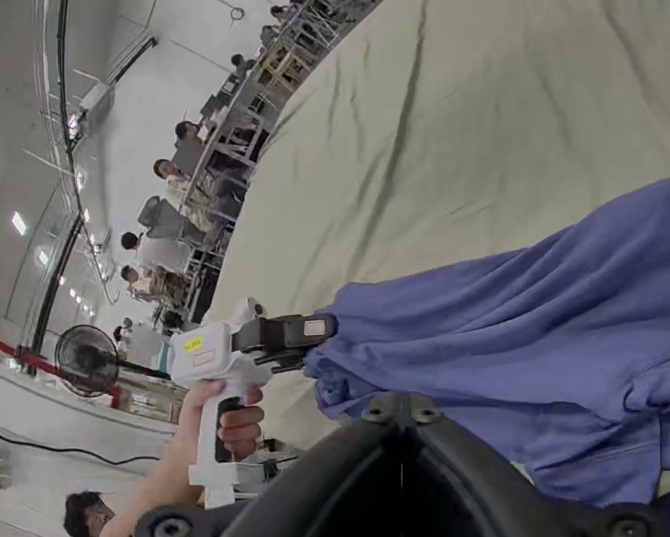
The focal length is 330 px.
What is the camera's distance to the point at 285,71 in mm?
5077

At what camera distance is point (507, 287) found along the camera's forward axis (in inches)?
9.12

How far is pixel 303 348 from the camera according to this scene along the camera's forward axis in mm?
359

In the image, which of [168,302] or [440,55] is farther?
[168,302]

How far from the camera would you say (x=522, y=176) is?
26.9cm

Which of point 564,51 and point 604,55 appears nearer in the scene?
point 604,55

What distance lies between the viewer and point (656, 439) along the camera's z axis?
0.111 metres

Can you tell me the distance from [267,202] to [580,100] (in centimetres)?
91.9

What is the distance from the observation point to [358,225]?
49.2 centimetres

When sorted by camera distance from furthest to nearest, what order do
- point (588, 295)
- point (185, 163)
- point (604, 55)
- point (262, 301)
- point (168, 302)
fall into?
point (168, 302), point (185, 163), point (262, 301), point (604, 55), point (588, 295)

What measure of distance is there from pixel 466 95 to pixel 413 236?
0.210 metres

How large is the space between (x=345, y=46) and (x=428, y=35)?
2.202 ft

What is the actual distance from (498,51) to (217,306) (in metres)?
1.145

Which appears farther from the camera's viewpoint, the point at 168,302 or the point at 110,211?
the point at 110,211

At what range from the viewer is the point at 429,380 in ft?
0.846

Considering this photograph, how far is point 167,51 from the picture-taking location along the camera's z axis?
7.269 metres

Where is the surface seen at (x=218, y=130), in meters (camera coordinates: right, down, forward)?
(-0.732, -0.817, 1.845)

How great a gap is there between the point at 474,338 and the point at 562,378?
76mm

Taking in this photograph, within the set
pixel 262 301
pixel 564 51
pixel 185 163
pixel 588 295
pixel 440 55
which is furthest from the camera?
pixel 185 163

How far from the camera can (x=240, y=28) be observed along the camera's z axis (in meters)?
6.578

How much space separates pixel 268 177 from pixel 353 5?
427.1 cm

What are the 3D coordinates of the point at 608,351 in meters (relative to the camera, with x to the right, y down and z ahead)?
(0.166, 0.054, 0.153)

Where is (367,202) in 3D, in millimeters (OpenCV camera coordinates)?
(47, -99, 492)
